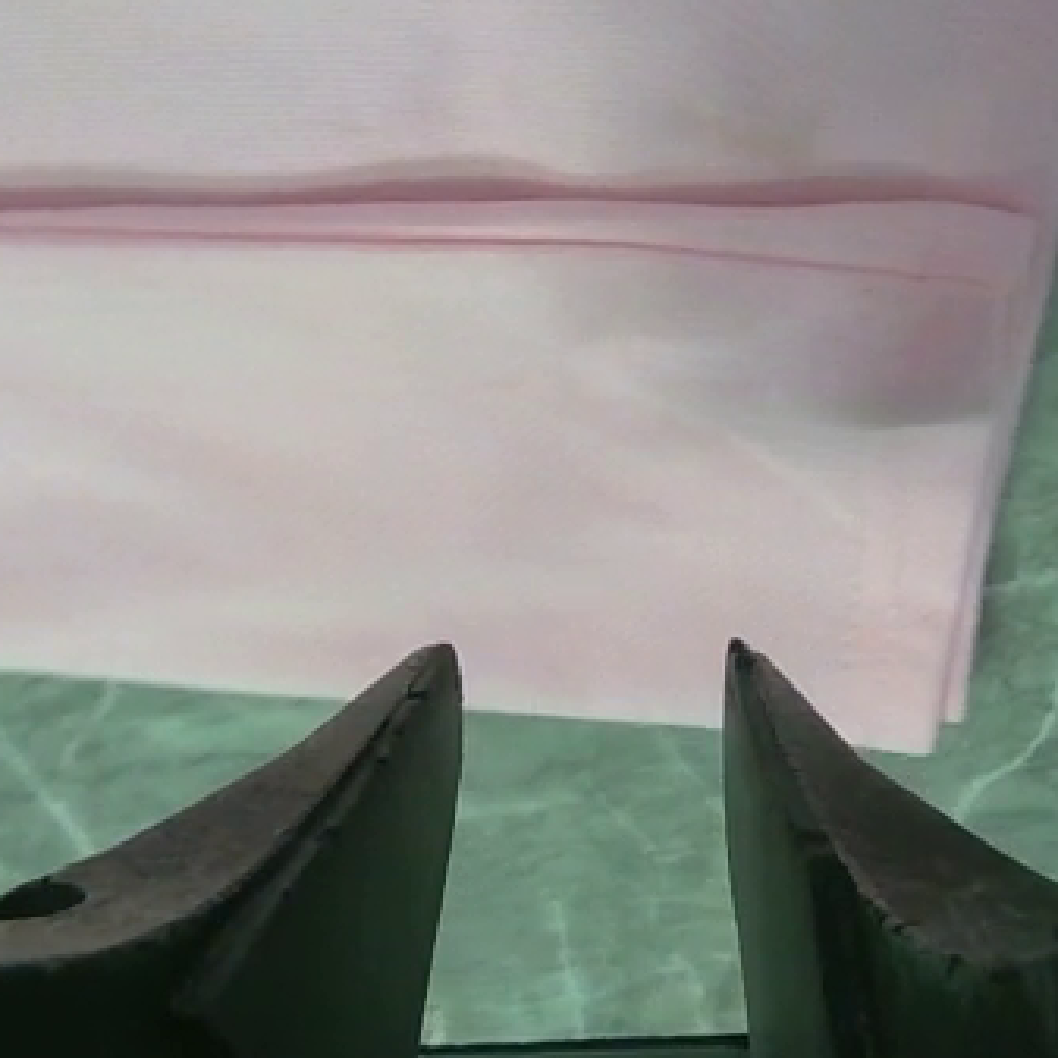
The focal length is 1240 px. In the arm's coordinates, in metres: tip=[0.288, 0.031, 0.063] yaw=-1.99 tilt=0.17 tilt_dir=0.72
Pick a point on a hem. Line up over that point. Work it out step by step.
Hem: pixel (544, 224)
Going straight down, the gripper lands at: (650, 404)
Error right in the picture ~ -0.014 m
Error up in the picture ~ 0.030 m
Picture right, in the arm's axes = (cos(yaw), sin(yaw)) = (cos(-1.99), sin(-1.99)) = (-0.407, -0.913)
Picture up, in the arm's axes = (-sin(yaw), cos(yaw)) = (0.913, -0.407)
Move = error right * picture right + error up * picture up = -0.014 * (-0.407, -0.913) + 0.030 * (0.913, -0.407) = (0.033, 0.001) m
Goal = tip + move = (0.288, 0.031) + (0.033, 0.001) = (0.321, 0.032) m
Distance to move = sqrt(0.033**2 + 0.001**2) = 0.033 m
Already lined up (within 0.02 m)? 0.033 >= 0.02, so no
